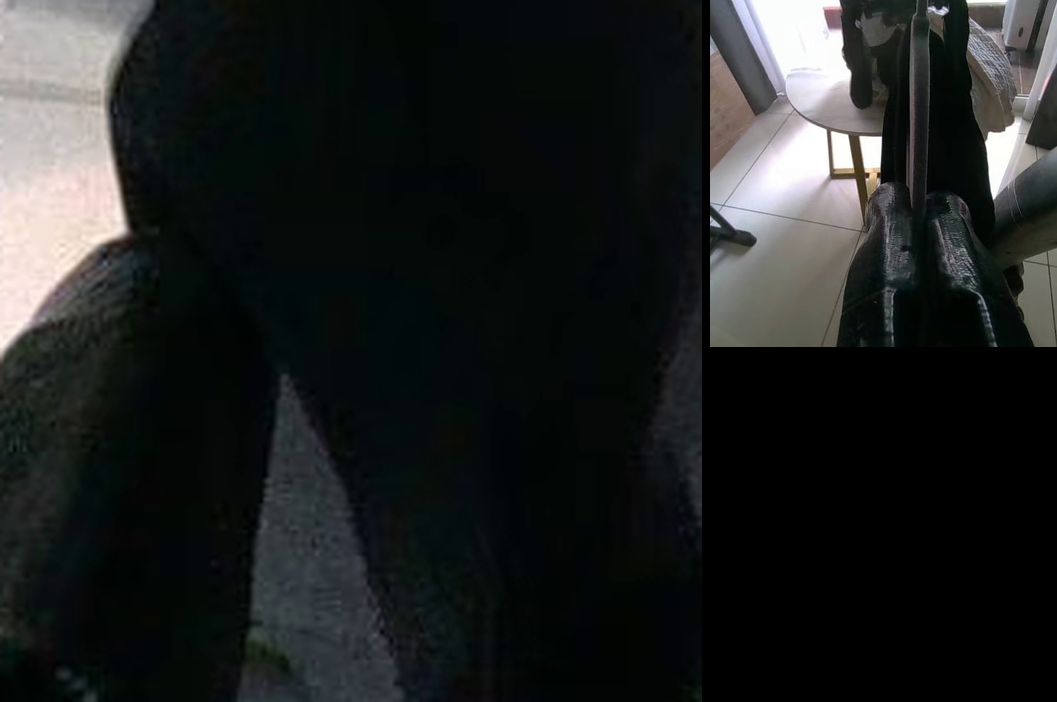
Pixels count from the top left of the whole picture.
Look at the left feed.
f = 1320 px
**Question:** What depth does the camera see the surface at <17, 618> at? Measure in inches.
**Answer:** 2.5

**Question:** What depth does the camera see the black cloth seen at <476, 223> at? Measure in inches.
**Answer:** 3.5

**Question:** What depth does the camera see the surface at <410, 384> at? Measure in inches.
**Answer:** 3.5

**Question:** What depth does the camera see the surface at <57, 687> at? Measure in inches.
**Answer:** 2.5

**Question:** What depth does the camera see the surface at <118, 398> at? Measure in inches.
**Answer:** 3.0

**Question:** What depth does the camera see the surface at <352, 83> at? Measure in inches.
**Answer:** 3.7

